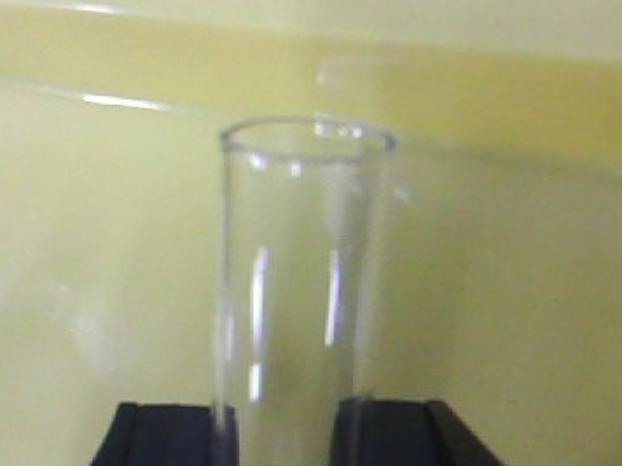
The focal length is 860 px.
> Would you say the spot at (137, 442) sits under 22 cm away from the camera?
Yes.
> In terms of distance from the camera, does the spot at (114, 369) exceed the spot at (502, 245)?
Yes.
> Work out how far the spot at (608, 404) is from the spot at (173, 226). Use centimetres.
~10.1 cm.
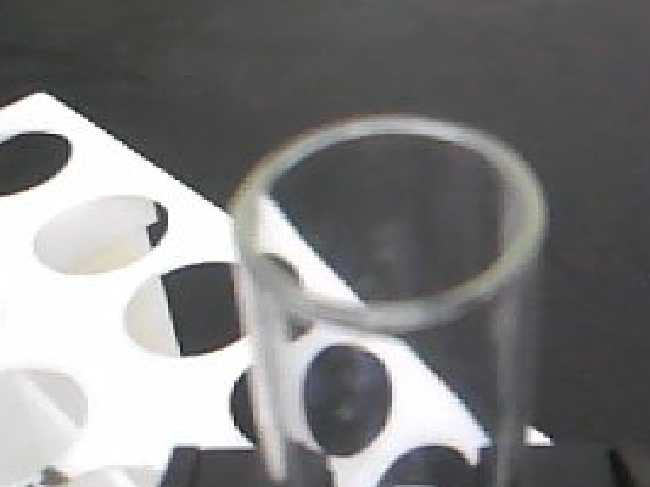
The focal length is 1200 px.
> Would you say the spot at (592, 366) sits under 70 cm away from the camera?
Yes.
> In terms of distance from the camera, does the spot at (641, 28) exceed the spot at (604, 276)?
Yes.
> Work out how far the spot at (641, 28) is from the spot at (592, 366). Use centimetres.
~17.3 cm.
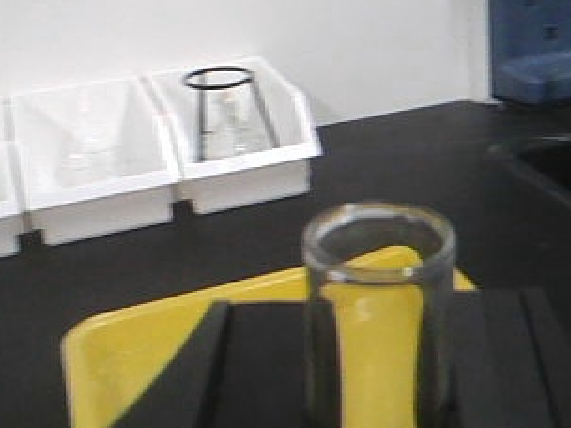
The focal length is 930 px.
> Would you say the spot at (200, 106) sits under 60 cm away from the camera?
No.
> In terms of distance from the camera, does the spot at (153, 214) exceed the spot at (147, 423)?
Yes.
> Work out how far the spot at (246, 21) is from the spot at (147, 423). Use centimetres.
~112.7 cm.
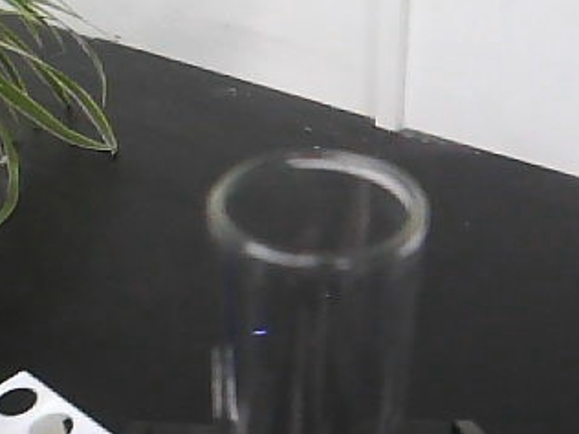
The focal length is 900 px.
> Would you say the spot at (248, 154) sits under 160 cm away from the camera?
Yes.
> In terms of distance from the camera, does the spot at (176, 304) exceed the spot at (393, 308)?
Yes.
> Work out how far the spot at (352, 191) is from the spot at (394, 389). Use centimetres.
~2.1 cm.
